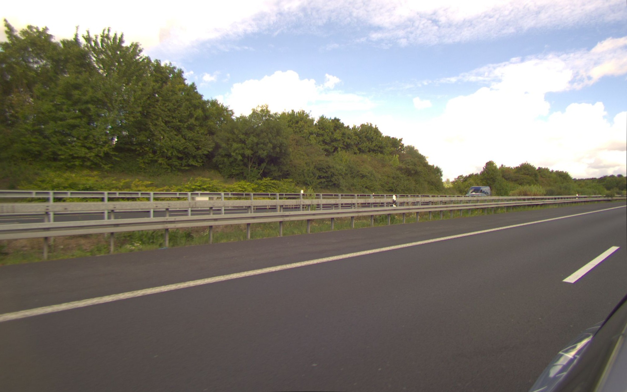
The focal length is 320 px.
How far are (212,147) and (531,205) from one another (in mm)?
31903

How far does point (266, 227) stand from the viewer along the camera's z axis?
1340cm

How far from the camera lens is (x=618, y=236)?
11.3 meters

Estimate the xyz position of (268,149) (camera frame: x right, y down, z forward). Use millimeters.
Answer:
(-4214, -4297, 33526)

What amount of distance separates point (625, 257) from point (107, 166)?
103 feet

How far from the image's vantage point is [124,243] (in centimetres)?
1010

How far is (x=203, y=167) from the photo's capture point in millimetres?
34953

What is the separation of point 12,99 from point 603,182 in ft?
252

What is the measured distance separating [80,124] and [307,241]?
1005 inches

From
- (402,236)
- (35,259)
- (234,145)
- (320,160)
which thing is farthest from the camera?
(320,160)

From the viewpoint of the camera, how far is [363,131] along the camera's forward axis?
58769mm

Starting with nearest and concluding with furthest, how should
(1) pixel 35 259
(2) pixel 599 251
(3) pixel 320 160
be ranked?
(1) pixel 35 259 → (2) pixel 599 251 → (3) pixel 320 160

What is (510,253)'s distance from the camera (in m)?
7.90

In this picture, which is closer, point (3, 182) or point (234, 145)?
point (3, 182)

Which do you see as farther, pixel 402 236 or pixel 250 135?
pixel 250 135

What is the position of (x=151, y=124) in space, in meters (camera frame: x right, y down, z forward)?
(-14.14, -5.88, 29.09)

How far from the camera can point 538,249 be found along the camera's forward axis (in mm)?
8530

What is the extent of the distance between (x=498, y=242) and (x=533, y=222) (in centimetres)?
855

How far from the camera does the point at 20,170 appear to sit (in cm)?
2429

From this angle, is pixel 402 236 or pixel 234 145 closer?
pixel 402 236

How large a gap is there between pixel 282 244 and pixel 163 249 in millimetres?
3047

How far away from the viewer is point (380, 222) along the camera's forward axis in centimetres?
1623

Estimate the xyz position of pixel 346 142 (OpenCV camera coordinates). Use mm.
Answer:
(5996, -7618, 51965)
